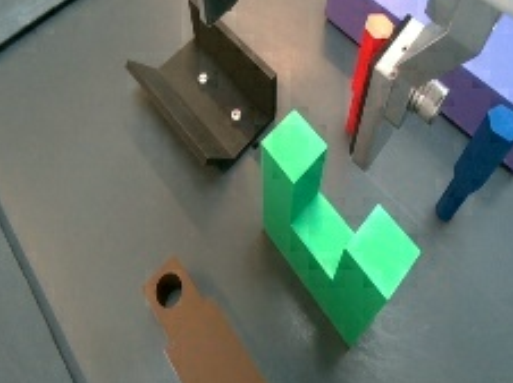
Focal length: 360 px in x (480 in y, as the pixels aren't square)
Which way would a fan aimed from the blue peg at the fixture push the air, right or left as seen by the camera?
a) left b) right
a
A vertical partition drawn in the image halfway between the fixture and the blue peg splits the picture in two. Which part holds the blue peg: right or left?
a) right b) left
a
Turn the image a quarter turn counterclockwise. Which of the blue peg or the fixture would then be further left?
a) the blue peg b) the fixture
b
